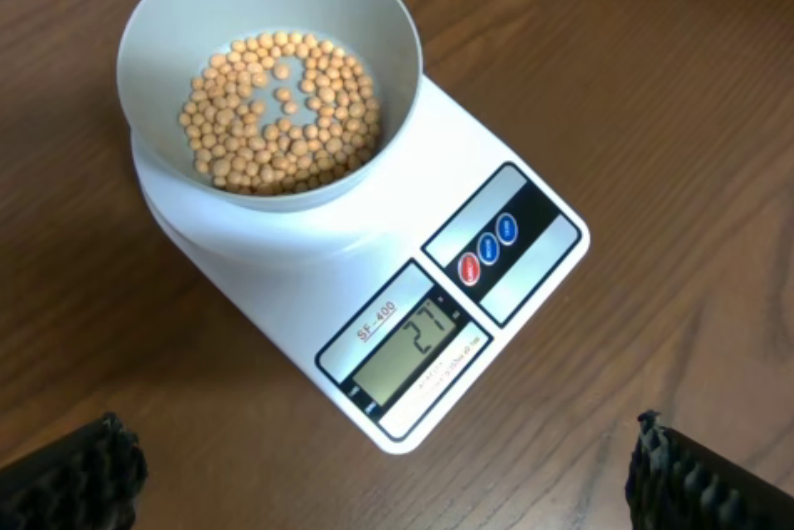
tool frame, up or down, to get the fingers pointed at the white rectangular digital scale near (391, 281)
down
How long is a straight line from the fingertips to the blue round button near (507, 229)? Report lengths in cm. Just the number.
19.4
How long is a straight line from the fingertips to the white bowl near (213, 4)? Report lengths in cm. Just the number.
22.2
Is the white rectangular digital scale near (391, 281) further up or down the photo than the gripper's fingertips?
up
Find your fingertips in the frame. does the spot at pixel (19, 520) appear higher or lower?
lower
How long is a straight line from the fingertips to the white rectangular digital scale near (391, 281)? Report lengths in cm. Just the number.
16.4
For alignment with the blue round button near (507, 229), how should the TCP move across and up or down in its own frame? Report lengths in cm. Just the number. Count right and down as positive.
(5.8, 3.2)
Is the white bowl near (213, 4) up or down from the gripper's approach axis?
up
